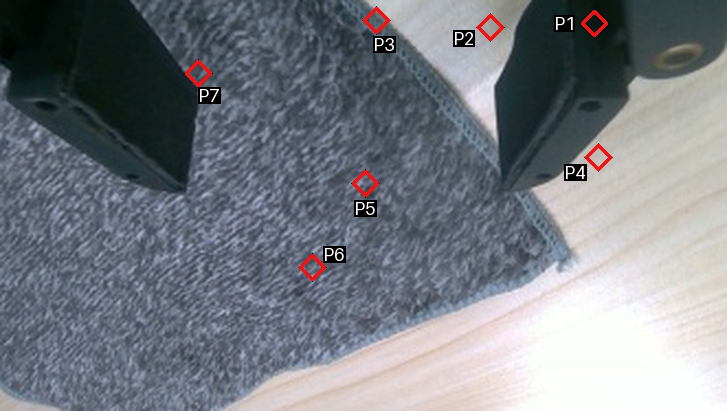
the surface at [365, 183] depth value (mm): 158
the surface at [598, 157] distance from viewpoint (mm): 135
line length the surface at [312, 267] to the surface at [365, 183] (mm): 46
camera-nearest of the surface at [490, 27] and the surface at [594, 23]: surface at [594, 23]
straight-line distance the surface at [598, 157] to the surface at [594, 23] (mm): 80
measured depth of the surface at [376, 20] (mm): 128
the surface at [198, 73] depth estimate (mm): 148
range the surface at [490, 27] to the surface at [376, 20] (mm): 31
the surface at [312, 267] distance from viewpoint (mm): 186
